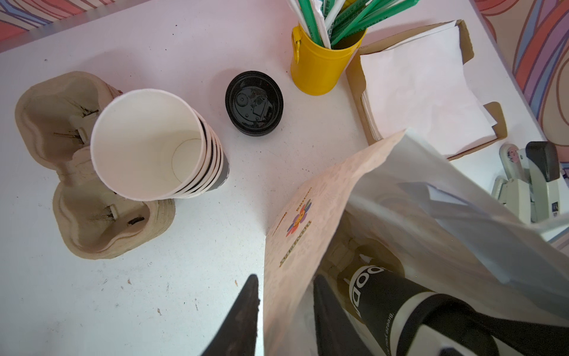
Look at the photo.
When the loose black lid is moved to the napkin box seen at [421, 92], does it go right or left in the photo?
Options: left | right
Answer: right
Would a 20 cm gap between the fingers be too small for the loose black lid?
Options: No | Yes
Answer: No
